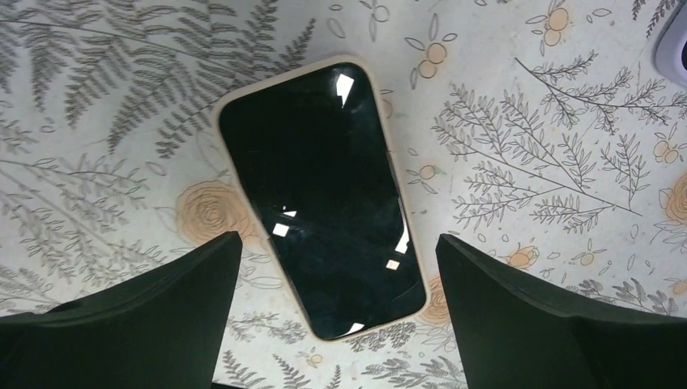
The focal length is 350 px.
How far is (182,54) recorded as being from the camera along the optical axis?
0.15 m

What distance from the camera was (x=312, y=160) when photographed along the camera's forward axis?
6.40 inches

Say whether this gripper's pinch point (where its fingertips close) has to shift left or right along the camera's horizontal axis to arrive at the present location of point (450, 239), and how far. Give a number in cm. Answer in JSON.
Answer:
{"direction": "right", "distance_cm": 4.5}

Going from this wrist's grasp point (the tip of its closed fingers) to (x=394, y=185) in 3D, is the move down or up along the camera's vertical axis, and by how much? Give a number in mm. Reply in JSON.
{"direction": "up", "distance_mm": 25}

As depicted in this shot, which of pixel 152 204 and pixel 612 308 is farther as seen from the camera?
pixel 152 204

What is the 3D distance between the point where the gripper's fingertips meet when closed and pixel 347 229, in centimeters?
3.0

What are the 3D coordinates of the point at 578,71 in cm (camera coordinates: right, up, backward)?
(11.9, 6.4, -17.5)

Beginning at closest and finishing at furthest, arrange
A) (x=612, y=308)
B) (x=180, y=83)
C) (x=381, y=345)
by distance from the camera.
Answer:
(x=612, y=308) < (x=180, y=83) < (x=381, y=345)

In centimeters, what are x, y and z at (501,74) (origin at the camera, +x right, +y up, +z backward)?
(7.7, 6.1, -17.0)

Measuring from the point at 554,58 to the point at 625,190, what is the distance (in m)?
0.10

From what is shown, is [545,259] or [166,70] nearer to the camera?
[166,70]

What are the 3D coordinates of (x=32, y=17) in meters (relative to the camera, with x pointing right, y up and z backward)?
(-0.123, 0.071, -0.136)

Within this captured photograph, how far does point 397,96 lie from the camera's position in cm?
16.8

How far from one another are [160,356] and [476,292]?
0.09 meters

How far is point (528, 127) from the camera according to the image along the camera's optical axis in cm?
18.3

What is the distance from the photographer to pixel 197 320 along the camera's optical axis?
10.7 centimetres

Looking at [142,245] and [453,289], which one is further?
[142,245]

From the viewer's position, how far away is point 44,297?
0.18m

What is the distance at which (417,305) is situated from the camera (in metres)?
0.20

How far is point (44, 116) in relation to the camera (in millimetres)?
150

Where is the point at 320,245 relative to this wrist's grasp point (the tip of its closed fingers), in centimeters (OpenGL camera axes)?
(-1.1, -0.6, -3.1)

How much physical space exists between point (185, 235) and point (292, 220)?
0.191ft

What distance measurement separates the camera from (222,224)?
0.595ft

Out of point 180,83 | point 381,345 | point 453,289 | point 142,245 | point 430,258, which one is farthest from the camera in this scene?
point 381,345

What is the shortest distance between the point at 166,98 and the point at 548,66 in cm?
18.3

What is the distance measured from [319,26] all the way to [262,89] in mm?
38

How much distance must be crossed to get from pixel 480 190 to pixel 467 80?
61 millimetres
